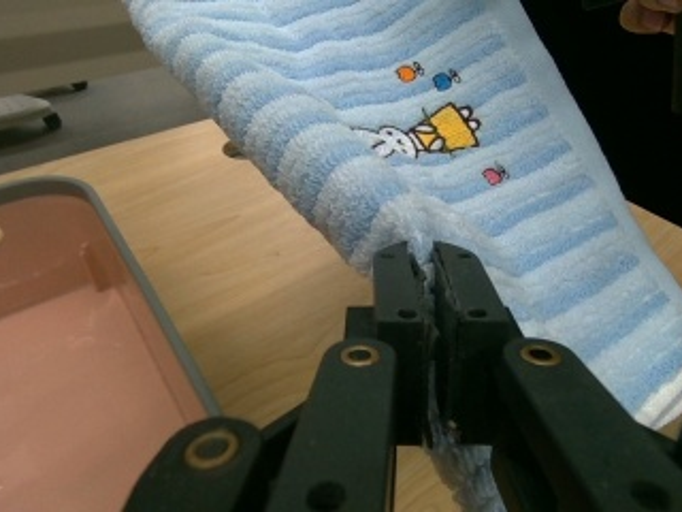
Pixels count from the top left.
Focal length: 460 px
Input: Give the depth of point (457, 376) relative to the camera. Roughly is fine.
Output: Roughly 3 inches.
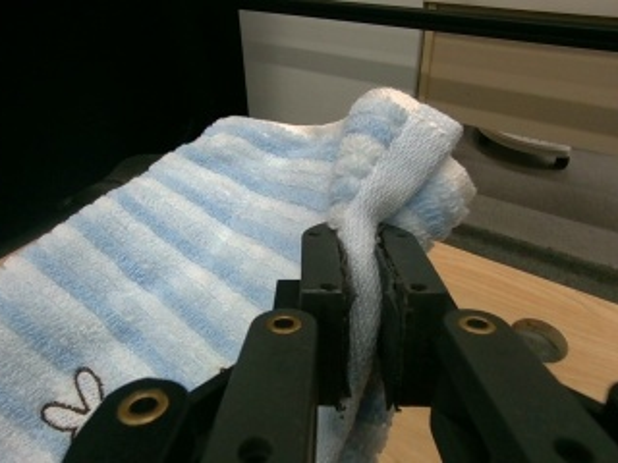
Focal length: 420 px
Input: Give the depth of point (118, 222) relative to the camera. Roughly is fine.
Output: Roughly 6 inches.
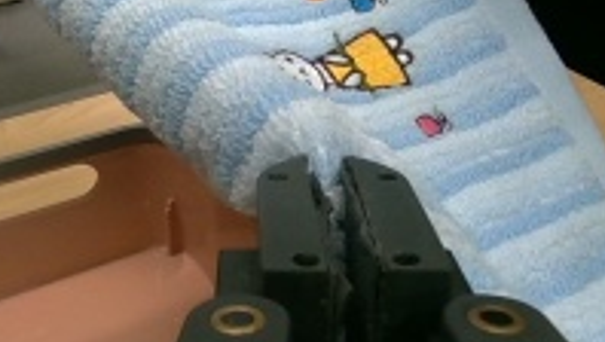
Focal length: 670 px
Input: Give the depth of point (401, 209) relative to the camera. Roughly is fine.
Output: Roughly 4 inches.
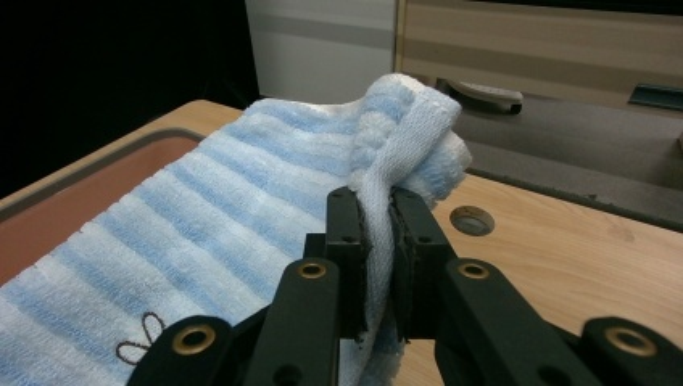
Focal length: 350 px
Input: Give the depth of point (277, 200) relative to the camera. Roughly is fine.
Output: Roughly 6 inches.
